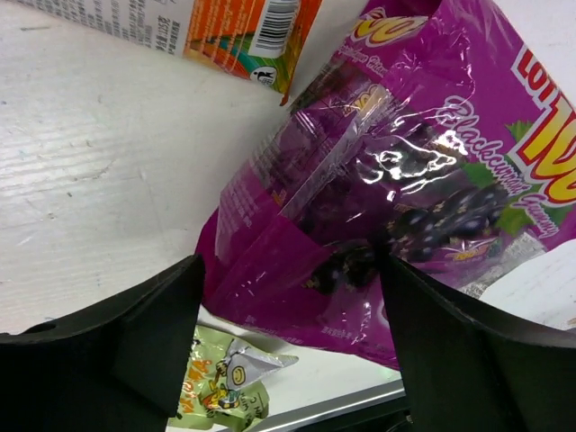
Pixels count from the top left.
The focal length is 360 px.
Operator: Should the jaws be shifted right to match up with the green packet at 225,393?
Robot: no
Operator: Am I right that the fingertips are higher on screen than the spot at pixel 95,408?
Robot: yes
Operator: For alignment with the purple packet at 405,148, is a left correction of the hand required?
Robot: no
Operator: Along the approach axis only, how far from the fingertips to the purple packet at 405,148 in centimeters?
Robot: 0.8 centimetres
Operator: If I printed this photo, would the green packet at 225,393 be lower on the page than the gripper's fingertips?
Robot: yes
